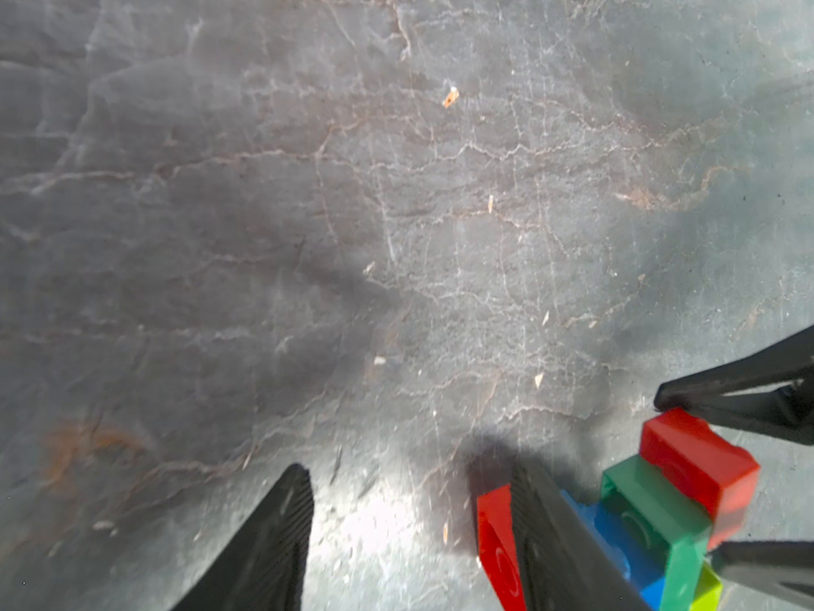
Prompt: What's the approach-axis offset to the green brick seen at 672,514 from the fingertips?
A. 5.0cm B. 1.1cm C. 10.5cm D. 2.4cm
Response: D. 2.4cm

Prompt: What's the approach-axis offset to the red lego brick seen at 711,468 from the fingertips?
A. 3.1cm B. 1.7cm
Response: A. 3.1cm

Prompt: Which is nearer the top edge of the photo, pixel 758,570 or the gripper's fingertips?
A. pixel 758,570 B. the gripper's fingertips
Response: B. the gripper's fingertips

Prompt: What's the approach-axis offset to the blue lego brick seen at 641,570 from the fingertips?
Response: 1.2cm

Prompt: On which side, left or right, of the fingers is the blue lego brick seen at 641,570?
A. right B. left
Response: A. right

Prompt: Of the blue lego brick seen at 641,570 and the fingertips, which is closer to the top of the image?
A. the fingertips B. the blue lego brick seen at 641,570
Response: A. the fingertips

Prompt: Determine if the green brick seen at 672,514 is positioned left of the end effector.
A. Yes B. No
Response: B. No

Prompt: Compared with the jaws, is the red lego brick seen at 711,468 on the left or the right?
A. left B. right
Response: B. right

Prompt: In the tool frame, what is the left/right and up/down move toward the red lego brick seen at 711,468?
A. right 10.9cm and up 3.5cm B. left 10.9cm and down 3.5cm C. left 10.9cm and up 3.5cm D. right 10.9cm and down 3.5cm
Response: D. right 10.9cm and down 3.5cm

